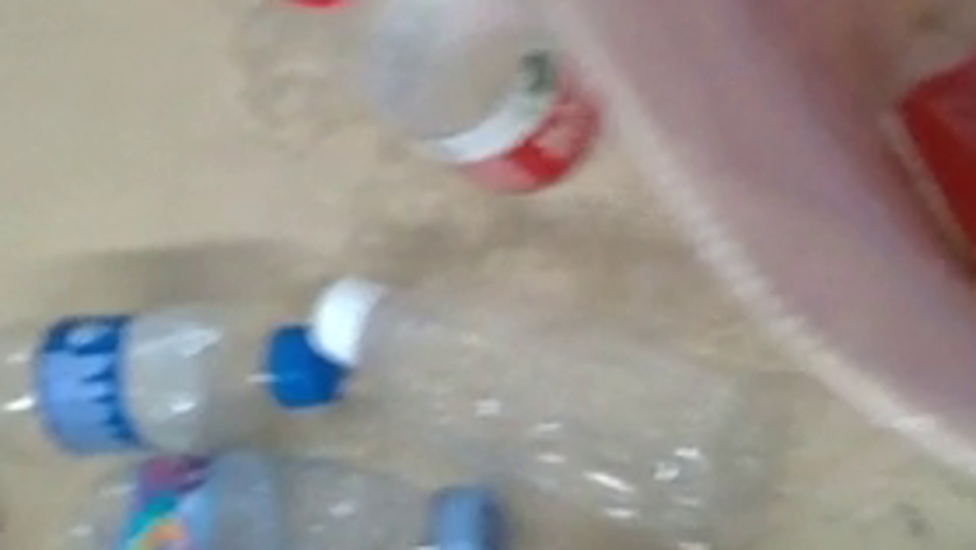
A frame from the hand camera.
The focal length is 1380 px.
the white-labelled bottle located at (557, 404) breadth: 55 millimeters
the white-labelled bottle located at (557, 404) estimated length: 167 millimeters
